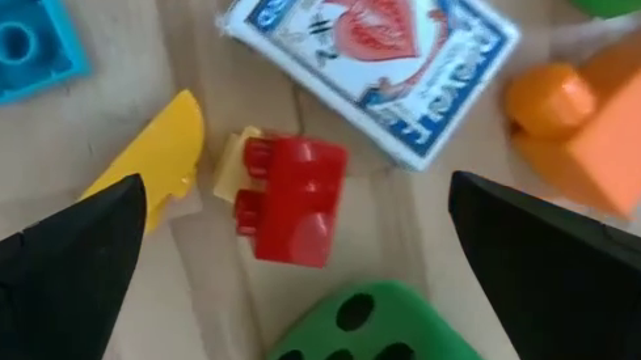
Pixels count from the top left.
is the gripper right of the yellow block seen at [160, 156]
Yes
is the gripper right of the small blue block seen at [9, 30]
Yes
How far forward until the jaws are level with the yellow block seen at [160, 156] in centimeters?
3.9 centimetres
If the gripper moves 3.5 centimetres in the direction it points, is it still short of the small blue block seen at [9, 30], or not?
Yes
Before grasping, in my camera's picture, do I need to go up or down to point straight at the small blue block seen at [9, 30]?
Up
